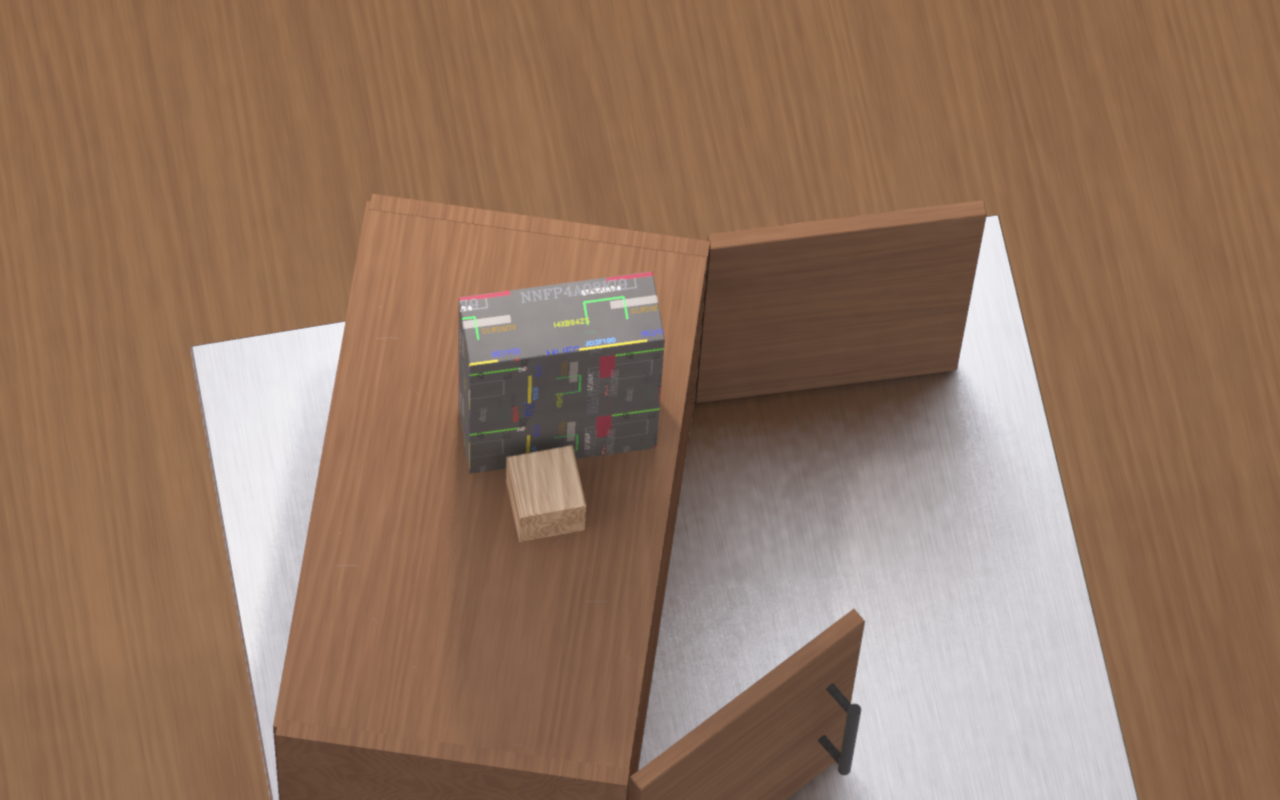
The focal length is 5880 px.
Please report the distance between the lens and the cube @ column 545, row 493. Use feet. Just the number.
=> 15.0
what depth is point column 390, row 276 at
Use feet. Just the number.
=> 15.4
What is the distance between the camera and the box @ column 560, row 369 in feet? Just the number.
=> 14.7
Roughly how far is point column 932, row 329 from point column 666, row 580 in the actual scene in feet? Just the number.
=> 1.0
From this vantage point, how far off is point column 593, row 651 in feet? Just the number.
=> 15.0
